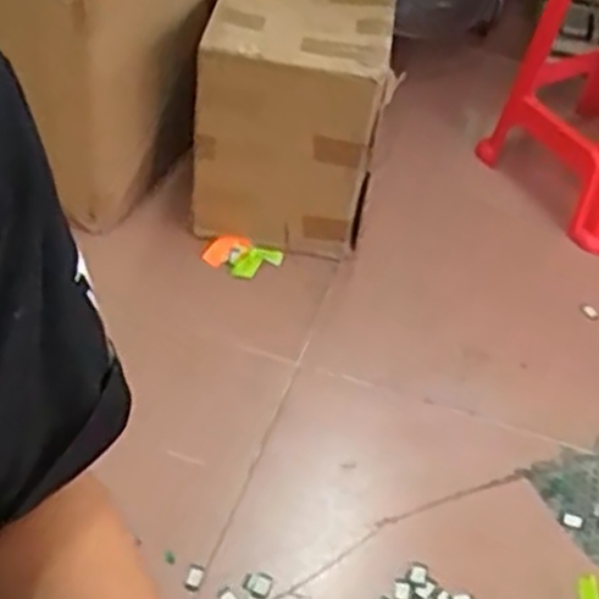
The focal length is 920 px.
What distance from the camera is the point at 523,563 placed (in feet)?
4.38

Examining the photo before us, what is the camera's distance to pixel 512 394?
1565 millimetres

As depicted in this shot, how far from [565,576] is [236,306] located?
735mm

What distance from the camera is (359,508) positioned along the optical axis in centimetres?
137.9

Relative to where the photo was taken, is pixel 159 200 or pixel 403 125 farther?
pixel 403 125

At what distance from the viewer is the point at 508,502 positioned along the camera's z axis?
1.41 m

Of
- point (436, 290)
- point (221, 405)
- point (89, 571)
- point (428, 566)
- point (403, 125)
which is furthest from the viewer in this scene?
point (403, 125)

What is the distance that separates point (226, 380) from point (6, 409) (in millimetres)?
1190

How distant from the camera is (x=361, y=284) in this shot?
1.71m

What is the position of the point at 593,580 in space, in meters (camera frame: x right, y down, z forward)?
(0.412, 0.393, 1.280)

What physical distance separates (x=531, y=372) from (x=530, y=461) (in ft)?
0.60

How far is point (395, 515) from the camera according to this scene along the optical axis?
4.504ft

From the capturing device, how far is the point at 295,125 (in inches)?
62.85

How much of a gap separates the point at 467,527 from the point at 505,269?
0.60 metres

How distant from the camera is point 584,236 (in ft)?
6.30

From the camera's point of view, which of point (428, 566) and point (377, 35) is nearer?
point (428, 566)

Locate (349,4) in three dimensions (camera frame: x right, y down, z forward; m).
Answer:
(0.090, -0.528, 1.658)

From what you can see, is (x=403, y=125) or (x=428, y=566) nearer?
(x=428, y=566)

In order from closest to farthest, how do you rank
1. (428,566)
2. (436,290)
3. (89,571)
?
(89,571) → (428,566) → (436,290)

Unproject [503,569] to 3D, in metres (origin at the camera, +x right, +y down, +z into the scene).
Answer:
(0.295, 0.390, 1.324)

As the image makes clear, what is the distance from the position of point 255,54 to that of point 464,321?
592 millimetres

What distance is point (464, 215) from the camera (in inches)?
74.66

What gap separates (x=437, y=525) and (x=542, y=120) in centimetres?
91.8
